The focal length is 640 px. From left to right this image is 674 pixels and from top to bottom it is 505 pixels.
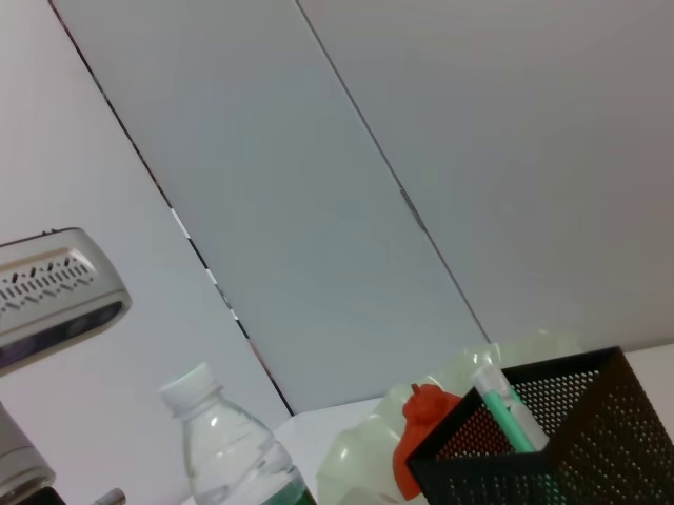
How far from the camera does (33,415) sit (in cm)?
78.3

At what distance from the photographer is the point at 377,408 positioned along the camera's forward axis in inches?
22.07

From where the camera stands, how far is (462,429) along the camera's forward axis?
0.963 ft

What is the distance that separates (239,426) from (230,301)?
1.896ft

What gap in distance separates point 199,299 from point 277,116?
1.117 ft

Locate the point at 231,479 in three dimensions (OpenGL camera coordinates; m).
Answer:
(-0.064, -0.128, -0.365)

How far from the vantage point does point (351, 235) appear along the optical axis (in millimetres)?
722

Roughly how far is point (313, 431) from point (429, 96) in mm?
457

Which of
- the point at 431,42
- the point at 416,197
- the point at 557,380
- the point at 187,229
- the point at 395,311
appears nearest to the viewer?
the point at 557,380

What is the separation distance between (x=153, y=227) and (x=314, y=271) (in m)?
0.284

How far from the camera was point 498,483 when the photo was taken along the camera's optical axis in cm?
23.9

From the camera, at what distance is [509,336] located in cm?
63.8

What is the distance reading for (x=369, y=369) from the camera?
2.626 feet

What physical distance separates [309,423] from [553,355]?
46.6 centimetres

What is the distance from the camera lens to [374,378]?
2.628ft

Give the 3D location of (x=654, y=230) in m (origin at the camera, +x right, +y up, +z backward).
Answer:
(0.243, 0.018, -0.503)

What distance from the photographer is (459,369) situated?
56.8cm

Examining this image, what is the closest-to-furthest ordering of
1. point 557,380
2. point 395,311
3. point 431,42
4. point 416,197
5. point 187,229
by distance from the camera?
point 557,380
point 431,42
point 416,197
point 395,311
point 187,229

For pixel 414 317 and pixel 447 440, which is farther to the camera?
pixel 414 317

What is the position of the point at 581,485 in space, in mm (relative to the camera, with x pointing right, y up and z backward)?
(84, -82, -227)

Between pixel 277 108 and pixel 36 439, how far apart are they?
1.614 feet

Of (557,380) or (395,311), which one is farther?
(395,311)
